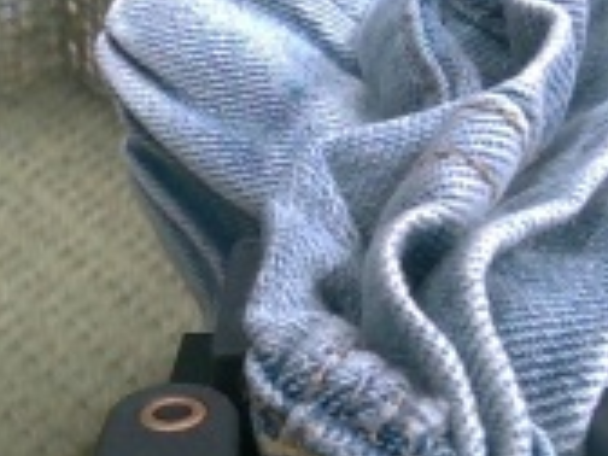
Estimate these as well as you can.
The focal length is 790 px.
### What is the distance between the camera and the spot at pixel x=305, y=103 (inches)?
~4.8 inches.

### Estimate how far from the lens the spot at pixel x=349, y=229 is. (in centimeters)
~9.6 centimeters.

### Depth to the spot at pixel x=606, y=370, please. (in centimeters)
~7.9 centimeters.

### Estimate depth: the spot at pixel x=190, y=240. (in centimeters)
~13.2 centimeters.

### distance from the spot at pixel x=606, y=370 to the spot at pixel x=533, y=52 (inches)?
~1.8 inches.

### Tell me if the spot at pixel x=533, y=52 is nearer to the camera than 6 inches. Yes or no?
Yes.

